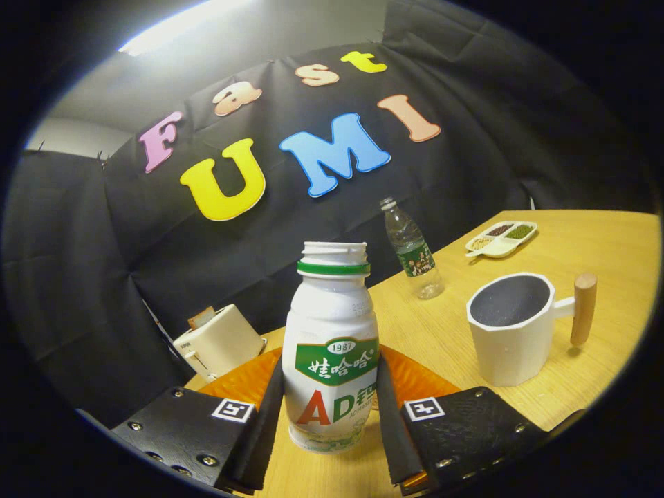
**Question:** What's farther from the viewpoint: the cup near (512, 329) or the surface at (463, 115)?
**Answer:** surface at (463, 115)

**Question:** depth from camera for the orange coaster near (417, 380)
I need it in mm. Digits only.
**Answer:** 87

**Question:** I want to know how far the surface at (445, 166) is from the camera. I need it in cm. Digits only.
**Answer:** 76.6

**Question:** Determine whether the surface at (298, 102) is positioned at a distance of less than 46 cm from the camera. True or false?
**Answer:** False.

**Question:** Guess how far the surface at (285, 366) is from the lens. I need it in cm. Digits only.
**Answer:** 10.4

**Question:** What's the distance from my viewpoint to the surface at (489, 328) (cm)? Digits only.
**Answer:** 10.8

